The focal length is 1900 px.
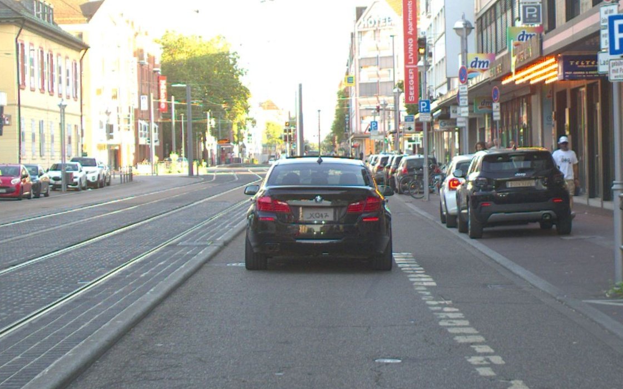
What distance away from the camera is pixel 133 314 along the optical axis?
16.8m

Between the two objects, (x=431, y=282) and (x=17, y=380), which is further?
(x=431, y=282)

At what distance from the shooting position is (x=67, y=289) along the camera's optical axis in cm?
2022

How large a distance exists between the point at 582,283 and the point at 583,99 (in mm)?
33130

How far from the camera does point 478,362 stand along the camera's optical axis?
13653 millimetres

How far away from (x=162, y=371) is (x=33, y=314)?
14.1 ft

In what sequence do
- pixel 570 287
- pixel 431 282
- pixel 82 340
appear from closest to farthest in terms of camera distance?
pixel 82 340, pixel 570 287, pixel 431 282

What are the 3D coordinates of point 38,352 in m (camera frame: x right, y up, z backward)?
(-2.00, -1.15, -13.97)

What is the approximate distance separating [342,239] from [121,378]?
1051 centimetres

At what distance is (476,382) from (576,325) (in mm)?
4175

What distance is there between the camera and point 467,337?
1540cm

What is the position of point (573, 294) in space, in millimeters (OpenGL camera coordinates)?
(2732, -1038, -19781)

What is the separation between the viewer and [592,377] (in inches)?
504

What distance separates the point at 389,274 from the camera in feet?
77.2

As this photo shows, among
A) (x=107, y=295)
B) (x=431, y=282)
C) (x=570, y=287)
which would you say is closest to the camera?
(x=107, y=295)

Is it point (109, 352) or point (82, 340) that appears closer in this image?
point (109, 352)

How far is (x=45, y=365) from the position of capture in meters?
12.9

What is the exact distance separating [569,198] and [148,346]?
1794cm

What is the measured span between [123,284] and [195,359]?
717 centimetres

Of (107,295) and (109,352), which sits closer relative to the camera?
(109,352)

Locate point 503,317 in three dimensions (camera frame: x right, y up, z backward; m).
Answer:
(1.74, -1.11, -17.20)

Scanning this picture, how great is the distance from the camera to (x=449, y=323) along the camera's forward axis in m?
16.8

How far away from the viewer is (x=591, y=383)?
490 inches
